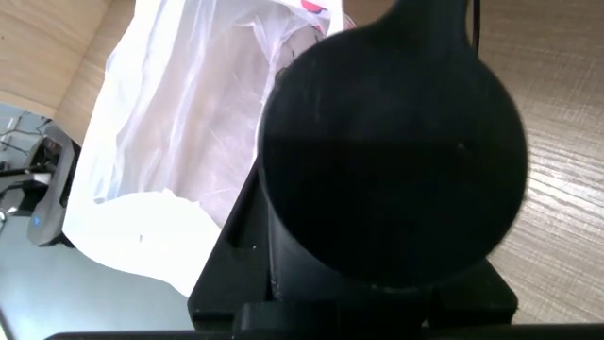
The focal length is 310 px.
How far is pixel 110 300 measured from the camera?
3.624 ft

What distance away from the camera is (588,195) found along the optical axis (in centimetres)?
20.8

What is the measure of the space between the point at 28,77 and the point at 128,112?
357mm

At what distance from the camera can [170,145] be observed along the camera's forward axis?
0.364 metres

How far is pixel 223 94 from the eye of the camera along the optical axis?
371mm

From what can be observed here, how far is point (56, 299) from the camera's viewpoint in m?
1.257

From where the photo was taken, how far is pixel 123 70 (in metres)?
0.306

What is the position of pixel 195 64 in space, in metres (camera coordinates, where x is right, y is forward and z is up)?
(-0.123, 0.357, 0.121)

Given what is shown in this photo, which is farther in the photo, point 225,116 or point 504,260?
point 225,116

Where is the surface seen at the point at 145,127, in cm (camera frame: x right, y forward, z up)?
(-17.2, 33.8, 4.6)

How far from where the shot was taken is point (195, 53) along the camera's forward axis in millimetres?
352

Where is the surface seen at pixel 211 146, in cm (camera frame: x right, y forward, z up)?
(-10.7, 36.9, 2.6)

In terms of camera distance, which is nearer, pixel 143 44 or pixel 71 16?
pixel 143 44

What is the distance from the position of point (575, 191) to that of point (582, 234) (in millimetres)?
30

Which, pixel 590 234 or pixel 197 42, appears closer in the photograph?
pixel 590 234

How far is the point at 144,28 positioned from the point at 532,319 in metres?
0.401

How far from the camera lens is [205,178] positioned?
14.37 inches

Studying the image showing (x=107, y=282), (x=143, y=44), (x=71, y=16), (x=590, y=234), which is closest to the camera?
(x=590, y=234)

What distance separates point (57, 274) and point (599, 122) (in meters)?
1.721

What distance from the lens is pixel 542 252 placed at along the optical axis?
0.212 meters

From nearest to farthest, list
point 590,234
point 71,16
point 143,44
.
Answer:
point 590,234 → point 143,44 → point 71,16

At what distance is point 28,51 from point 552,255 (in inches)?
28.71

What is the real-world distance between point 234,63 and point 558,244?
34.9 cm
